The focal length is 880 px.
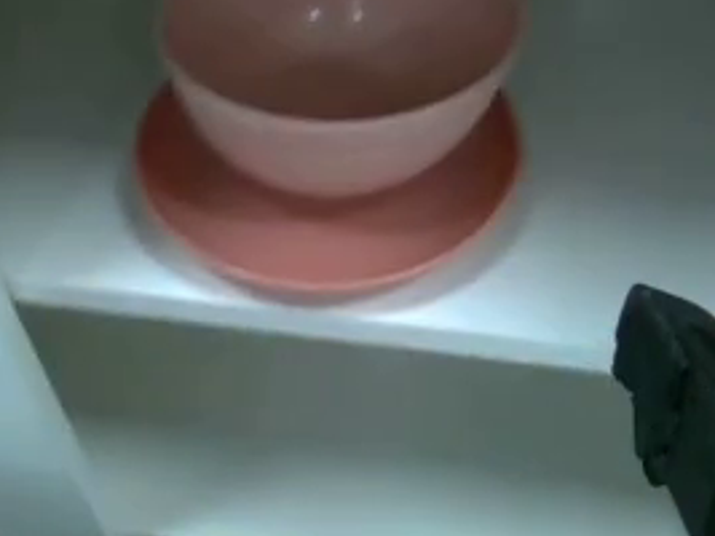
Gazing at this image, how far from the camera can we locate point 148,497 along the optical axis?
1.924 feet

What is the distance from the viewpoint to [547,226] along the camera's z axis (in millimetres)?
377

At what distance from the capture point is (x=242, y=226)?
0.35 m

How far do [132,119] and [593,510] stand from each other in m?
0.39

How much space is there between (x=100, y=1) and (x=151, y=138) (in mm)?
126

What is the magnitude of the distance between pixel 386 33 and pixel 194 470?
0.34 meters

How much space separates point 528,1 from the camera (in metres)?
0.46

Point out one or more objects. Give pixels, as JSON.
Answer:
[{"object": "shelf", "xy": [662, 280]}]

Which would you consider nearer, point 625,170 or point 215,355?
point 625,170

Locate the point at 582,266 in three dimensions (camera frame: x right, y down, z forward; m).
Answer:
(0.087, 0.000, 0.365)

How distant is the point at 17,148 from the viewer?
1.303 ft

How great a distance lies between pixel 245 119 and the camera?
1.028 feet

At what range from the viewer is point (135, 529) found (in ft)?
1.88

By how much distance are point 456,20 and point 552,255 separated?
104mm

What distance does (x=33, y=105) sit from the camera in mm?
413

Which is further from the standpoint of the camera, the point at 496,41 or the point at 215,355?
the point at 215,355

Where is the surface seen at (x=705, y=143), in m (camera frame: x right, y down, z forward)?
(0.147, -0.052, 0.406)

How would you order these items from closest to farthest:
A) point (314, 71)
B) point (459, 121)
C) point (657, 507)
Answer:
point (459, 121), point (314, 71), point (657, 507)
